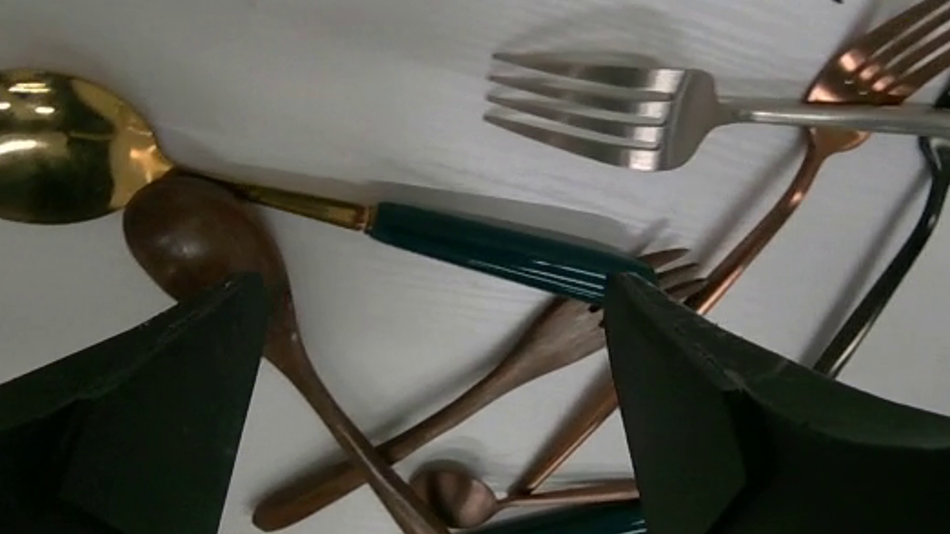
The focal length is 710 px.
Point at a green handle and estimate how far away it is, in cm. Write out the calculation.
Pixel: (547, 262)
Edge pixels: (505, 278), (518, 228)
Span in the image = √((518 - 505)² + (278 - 228)²) = 52 px
True span ≈ 1.4 cm
Depth = focal length · true span / span in the image = 710 · 1.4 / 52 = 19.1 cm
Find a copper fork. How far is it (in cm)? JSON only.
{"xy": [881, 68], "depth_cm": 19.3}
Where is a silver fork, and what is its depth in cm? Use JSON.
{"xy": [620, 109], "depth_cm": 18.0}
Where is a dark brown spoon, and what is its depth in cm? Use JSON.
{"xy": [191, 235], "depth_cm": 17.2}
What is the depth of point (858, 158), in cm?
20.8
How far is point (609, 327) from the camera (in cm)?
14.6
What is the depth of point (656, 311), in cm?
11.6
